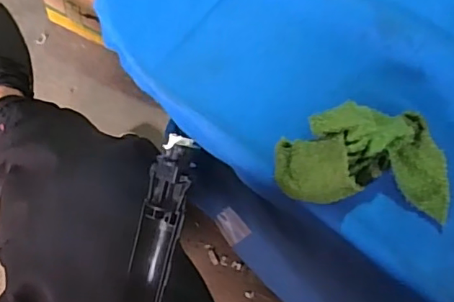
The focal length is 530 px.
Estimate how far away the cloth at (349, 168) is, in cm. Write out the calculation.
Edges: (275, 148), (449, 178)
Actual size ≈ 11.1 cm
Apparent size = √((449 - 275)² + (178 - 148)²) = 177 px
Distance from the camera = focal length × actual size / apparent size = 530 × 11.1 / 177 = 33.2 cm
